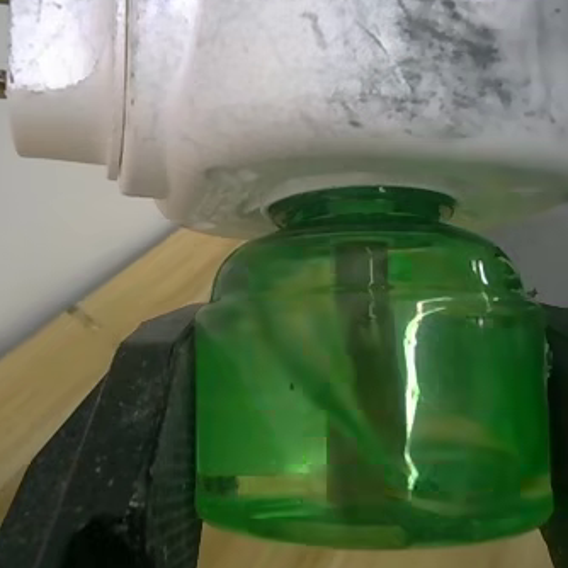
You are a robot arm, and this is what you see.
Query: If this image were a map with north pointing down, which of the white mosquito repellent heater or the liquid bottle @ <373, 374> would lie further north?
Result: the liquid bottle
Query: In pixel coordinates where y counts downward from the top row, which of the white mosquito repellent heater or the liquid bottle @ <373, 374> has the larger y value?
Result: the liquid bottle
